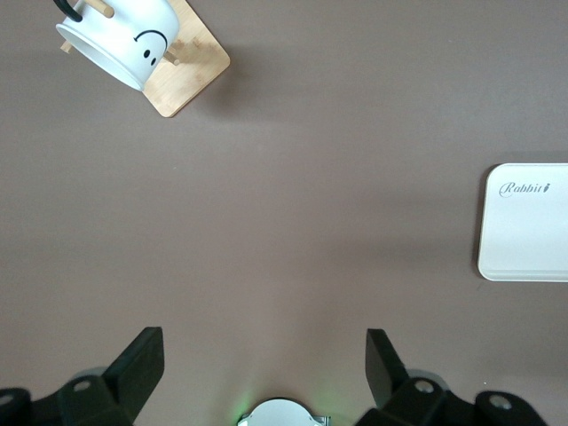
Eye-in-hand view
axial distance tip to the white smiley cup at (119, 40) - 0.19 metres
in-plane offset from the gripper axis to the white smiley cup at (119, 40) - left 0.16 metres, then up 0.22 metres
